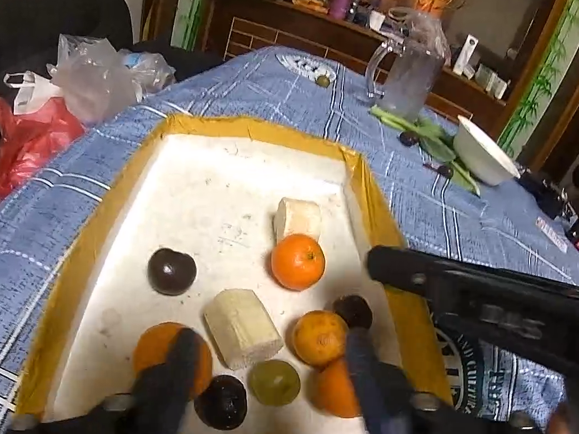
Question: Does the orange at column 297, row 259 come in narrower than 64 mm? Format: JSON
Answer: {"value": true}

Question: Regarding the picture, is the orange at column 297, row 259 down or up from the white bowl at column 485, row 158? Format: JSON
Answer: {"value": "down"}

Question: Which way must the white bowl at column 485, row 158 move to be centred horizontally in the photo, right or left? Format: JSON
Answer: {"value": "left"}

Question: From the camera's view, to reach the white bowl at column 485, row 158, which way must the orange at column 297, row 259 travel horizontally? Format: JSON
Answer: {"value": "right"}

